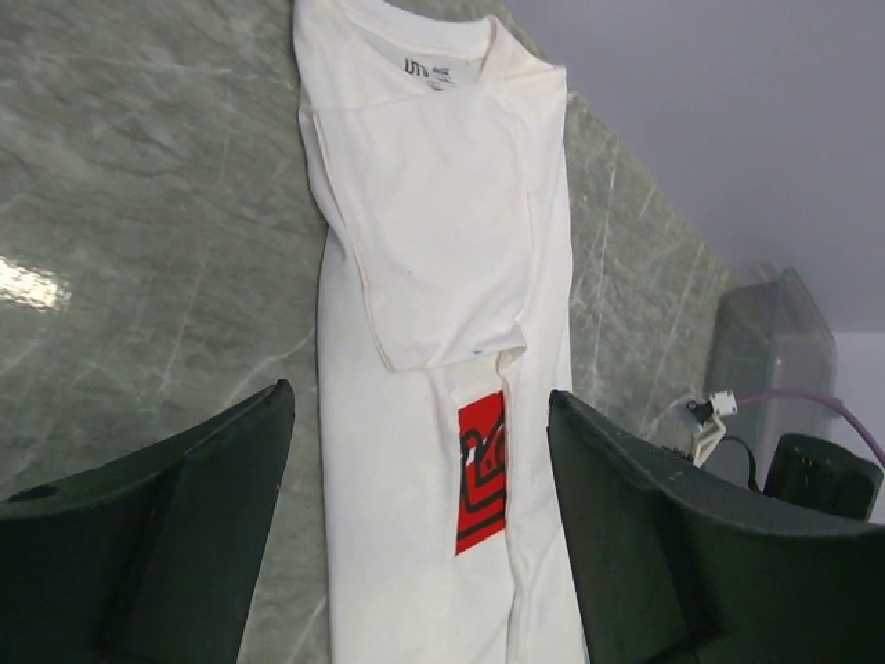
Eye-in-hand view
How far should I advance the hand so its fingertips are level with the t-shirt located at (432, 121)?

0.309 m

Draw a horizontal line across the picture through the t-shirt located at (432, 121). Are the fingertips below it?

yes

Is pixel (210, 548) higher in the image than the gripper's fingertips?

no

